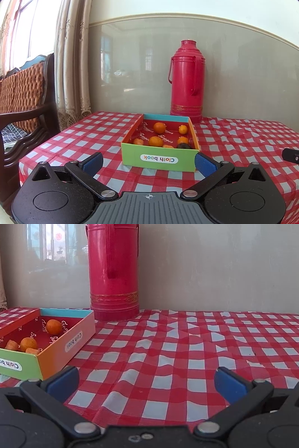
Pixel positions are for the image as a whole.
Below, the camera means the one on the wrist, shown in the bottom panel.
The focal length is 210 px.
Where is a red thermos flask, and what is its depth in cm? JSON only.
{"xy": [113, 259], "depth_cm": 52.3}
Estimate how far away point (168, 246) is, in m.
0.650
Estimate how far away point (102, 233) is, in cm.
50.6
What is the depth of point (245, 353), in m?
0.388
